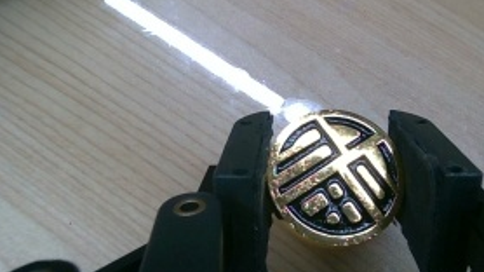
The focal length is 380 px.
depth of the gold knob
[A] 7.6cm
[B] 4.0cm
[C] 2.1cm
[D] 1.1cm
[A]
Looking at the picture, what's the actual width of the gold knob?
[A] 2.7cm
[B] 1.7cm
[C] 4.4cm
[A]
